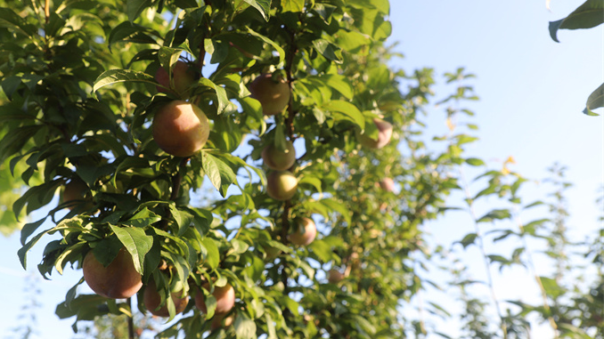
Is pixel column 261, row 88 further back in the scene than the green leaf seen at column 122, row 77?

Yes.

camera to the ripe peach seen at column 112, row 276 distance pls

Roughly 0.488 m.

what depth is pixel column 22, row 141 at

Roughly 0.646 m.

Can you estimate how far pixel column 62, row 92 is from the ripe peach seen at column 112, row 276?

Roughly 0.262 m.

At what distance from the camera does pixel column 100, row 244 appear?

Roughly 0.433 m.

